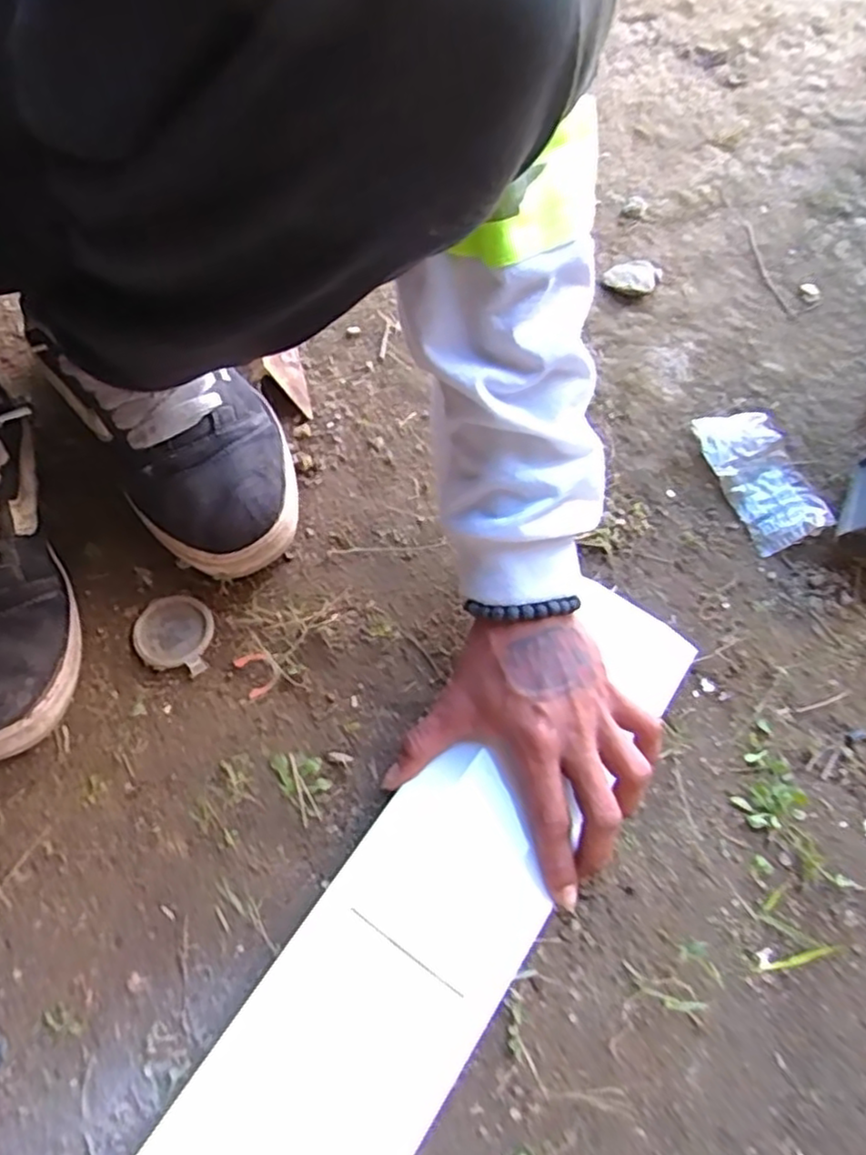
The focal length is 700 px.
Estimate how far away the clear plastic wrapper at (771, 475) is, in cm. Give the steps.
Opposite edges: (723, 416), (801, 543)
Actual size ~ 10.5 cm
Apparent size = sqrt((801 - 723)**2 + (543 - 416)**2) = 149 px
Distance = focal length * actual size / apparent size = 700 * 10.5 / 149 = 49.3 cm
